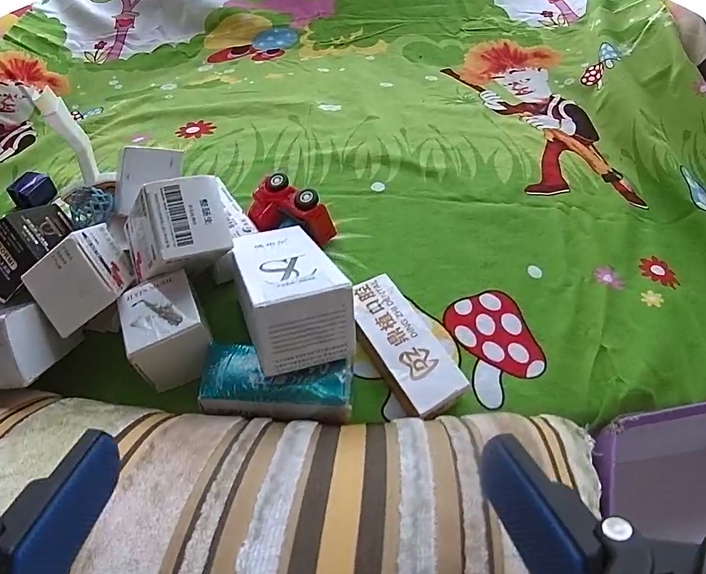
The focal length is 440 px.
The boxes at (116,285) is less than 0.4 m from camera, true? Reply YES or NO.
YES.

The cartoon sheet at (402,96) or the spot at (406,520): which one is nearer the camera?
spot at (406,520)

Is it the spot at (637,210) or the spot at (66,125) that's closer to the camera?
spot at (66,125)

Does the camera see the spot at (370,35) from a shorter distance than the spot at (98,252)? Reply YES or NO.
NO.

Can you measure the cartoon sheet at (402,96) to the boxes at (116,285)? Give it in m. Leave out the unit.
0.319

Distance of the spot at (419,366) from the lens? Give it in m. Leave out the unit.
0.208

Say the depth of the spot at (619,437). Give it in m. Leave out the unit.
0.188

